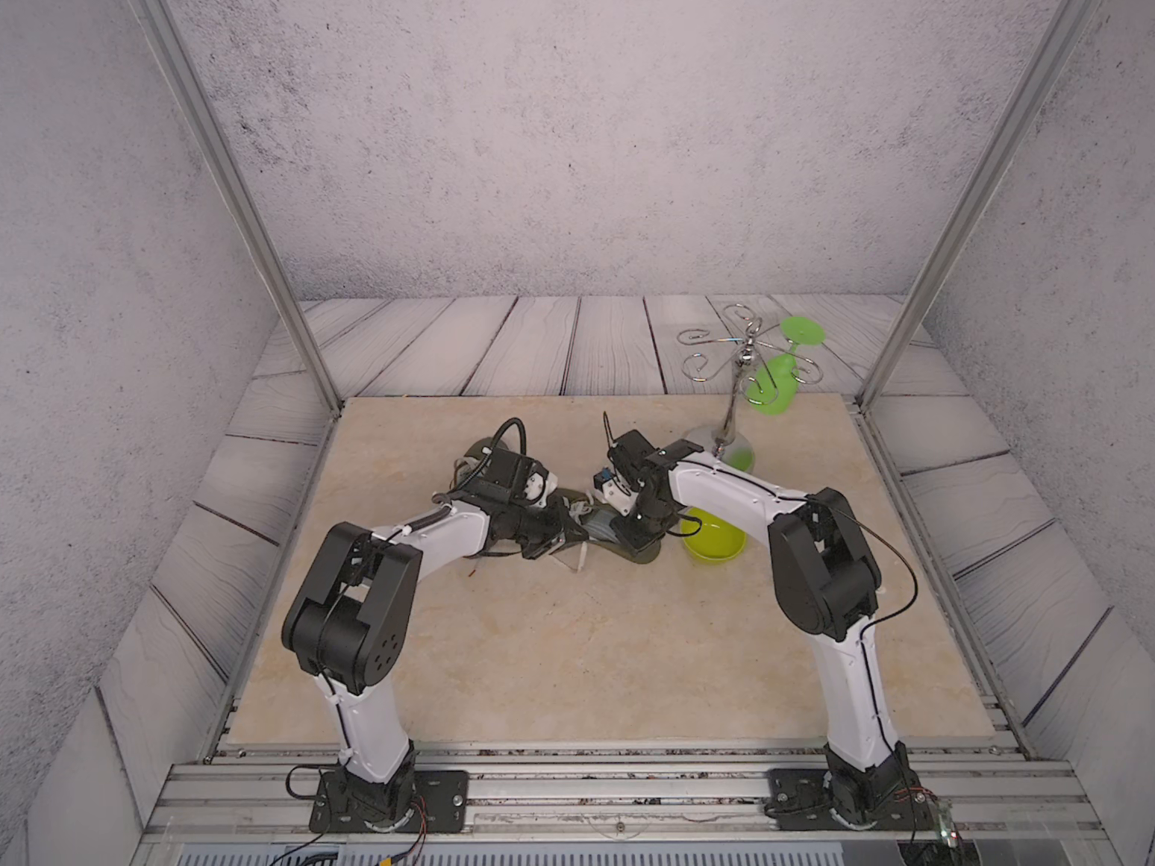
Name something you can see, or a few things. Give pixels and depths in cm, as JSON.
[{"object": "green plastic wine glass", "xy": [767, 394], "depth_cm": 103.4}, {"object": "aluminium base rail", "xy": [579, 794], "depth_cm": 76.5}]
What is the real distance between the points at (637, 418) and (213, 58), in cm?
90.7
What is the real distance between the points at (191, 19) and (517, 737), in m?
1.072
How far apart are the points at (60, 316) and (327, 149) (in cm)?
45.7
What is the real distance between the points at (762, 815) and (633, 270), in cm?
87.2
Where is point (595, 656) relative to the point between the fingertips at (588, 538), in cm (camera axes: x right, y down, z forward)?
1.0, 17.8, -4.4
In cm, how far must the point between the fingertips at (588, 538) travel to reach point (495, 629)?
20.9
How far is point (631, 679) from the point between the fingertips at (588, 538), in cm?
22.3
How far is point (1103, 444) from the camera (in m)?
0.718
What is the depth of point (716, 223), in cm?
97.2
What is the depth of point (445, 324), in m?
1.128
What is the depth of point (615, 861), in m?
0.708
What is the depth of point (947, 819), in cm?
72.7
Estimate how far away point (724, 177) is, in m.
0.909
